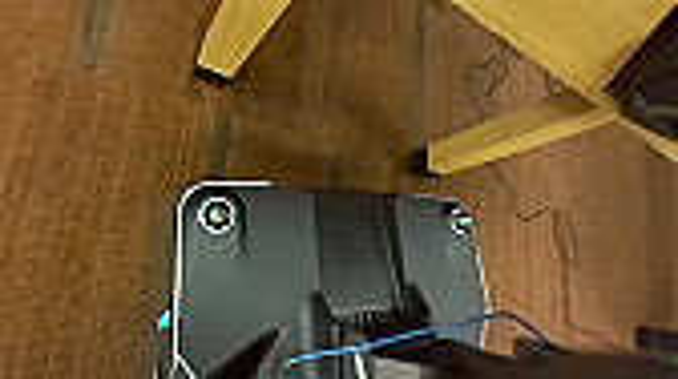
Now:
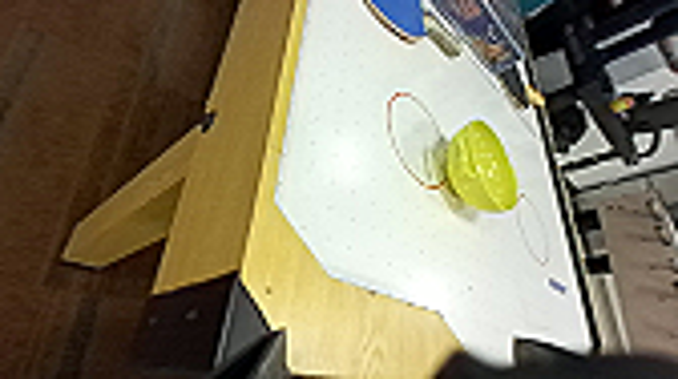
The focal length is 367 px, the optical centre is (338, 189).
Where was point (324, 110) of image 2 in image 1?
out of view
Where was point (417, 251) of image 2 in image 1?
out of view
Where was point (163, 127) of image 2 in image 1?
out of view
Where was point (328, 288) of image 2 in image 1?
out of view
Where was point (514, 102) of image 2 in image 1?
out of view
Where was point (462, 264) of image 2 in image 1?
out of view
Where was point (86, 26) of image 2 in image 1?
out of view
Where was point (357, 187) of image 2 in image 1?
out of view
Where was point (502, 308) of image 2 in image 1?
out of view
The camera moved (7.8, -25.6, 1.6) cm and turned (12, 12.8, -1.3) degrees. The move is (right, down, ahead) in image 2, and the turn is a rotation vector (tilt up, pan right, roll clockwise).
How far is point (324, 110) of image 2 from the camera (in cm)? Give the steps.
Same point in image 1: out of view, so can't triangulate
Estimated depth ≈ 33.8 cm
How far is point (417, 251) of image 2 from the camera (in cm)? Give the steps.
Same point in image 1: out of view, so can't triangulate
Estimated depth ≈ 37.6 cm
